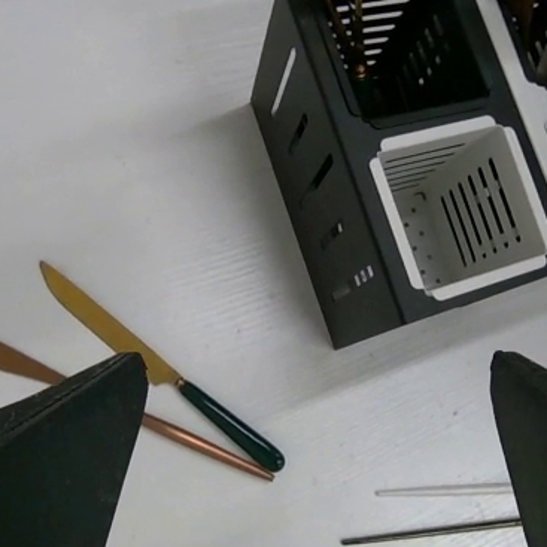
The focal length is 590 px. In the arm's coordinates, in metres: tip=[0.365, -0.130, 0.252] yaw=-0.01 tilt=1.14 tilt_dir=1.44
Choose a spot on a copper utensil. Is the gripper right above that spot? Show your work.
Copper utensil: at (195, 443)
Where the gripper would land: (234, 409)
Gap right in the picture ~ -0.023 m
Gap up in the picture ~ -0.021 m
Picture right, in the arm's axes = (cos(yaw), sin(yaw)) = (cos(-0.01), sin(-0.01)) = (1.000, -0.010)
Picture up, in the arm's axes = (-sin(yaw), cos(yaw)) = (0.010, 1.000)
Move = gap right * picture right + gap up * picture up = -0.023 * (1.000, -0.010) + (-0.021) * (0.010, 1.000) = (-0.023, -0.021) m
Target = tip + move = (0.365, -0.130) + (-0.023, -0.021) = (0.342, -0.151) m
Length of the move = sqrt((-0.023)**2 + (-0.021)**2) = 0.031 m
Lined up (within 0.02 m)? 0.031 >= 0.02, so no
